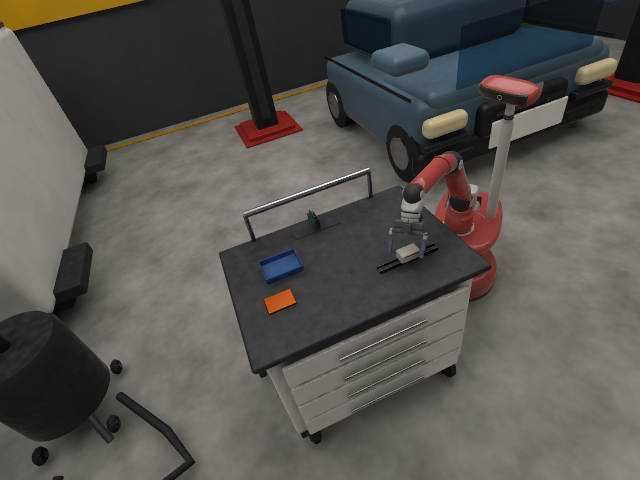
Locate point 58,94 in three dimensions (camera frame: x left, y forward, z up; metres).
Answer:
(3.179, 4.472, 1.769)

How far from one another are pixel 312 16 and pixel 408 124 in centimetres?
321.5

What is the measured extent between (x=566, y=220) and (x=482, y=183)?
686 mm

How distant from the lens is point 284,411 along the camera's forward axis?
186.5 centimetres

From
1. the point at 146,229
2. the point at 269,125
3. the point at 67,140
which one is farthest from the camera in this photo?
the point at 269,125

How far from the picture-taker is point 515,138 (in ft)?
9.683

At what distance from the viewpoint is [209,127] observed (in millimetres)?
4879

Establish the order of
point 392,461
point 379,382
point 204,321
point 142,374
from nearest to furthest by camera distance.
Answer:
point 379,382 → point 392,461 → point 142,374 → point 204,321

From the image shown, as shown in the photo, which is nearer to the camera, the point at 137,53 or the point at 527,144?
the point at 527,144

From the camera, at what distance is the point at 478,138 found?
2914 millimetres

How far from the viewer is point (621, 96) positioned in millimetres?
3707

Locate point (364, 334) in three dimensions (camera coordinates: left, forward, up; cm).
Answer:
(-15.8, 131.0, -33.6)

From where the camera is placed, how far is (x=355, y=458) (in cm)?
165.4

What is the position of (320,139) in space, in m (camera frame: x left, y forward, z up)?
(-0.006, 4.098, 1.120)

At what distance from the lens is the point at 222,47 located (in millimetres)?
4838

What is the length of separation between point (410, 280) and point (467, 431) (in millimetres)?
845

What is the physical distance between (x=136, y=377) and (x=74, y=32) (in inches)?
163.49

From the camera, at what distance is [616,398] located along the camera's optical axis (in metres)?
1.670

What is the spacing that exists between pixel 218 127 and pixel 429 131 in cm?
311.0

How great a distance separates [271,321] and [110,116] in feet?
15.521

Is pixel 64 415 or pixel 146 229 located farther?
pixel 146 229

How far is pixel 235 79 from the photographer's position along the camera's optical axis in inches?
201.56
